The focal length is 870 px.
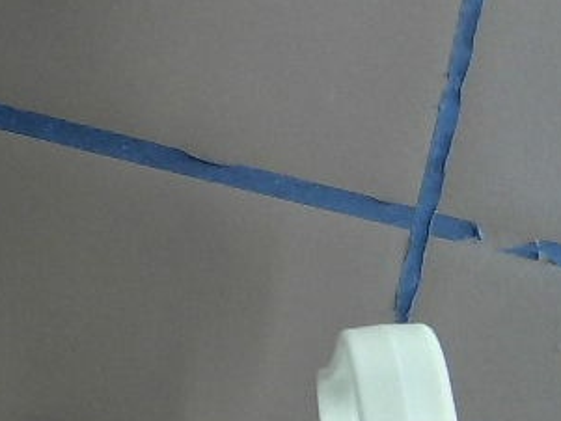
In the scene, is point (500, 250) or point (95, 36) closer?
point (95, 36)

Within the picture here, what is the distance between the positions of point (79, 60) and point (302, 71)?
9.4cm

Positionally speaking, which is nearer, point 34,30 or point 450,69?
point 34,30

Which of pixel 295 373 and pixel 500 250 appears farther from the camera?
pixel 500 250

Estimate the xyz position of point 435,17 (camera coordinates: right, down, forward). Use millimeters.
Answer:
(66, -83, 384)

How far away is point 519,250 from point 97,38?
0.684ft

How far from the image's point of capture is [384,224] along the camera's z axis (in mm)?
384

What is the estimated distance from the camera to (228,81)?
0.358 meters

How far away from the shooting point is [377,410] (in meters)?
0.202

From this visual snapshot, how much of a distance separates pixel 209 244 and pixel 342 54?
3.86 inches

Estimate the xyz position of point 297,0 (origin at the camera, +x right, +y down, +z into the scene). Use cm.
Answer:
(0.7, -8.7, 36.5)

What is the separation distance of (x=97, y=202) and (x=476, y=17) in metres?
0.183

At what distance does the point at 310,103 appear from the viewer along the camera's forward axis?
36.9cm

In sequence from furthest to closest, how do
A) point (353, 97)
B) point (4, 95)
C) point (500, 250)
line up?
point (500, 250) → point (353, 97) → point (4, 95)

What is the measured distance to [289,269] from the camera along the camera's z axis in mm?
371

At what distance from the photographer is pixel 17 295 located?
0.336m

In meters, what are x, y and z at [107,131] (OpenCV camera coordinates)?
(-0.069, -0.032, 0.343)

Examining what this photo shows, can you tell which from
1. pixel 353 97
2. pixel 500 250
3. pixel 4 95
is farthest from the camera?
pixel 500 250

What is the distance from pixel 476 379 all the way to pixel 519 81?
0.439ft

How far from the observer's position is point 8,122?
331 mm

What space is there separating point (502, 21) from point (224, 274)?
0.165m

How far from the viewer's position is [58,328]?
0.342 m

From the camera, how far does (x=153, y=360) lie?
355 mm
